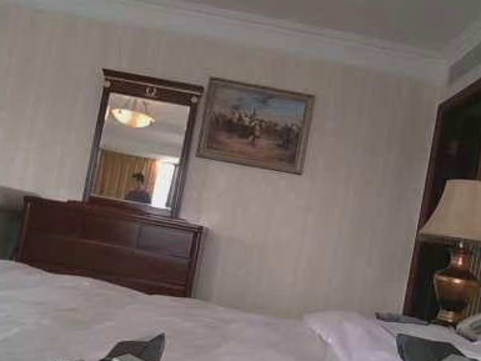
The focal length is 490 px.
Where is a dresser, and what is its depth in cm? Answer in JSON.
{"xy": [110, 242], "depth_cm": 316.2}
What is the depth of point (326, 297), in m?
3.694
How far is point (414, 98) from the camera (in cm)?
374.2
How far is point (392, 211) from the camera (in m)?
3.725
